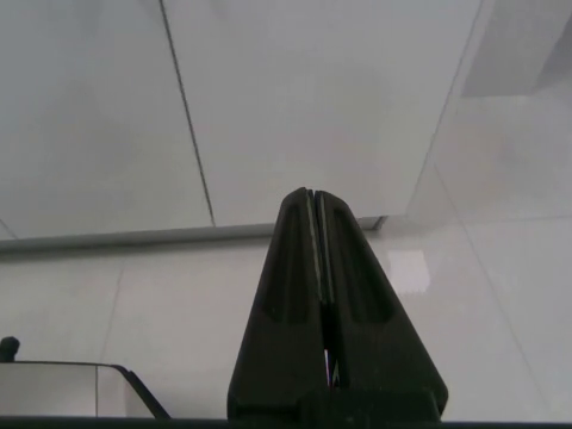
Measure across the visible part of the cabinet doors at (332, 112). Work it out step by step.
True size: about 39.4 cm
Edges: (191, 112), (441, 112)
Size in the image = 441 - 191 = 250 px
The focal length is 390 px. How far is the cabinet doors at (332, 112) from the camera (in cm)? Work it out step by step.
Distance = focal length * true size / size in the image = 390 * 39.4 / 250 = 61.5 cm
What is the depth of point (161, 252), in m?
0.87
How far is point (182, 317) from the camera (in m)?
0.77
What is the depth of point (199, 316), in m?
0.77
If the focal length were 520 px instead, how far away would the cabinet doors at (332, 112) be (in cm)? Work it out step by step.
Distance = focal length * true size / size in the image = 520 * 39.4 / 250 = 82.0 cm
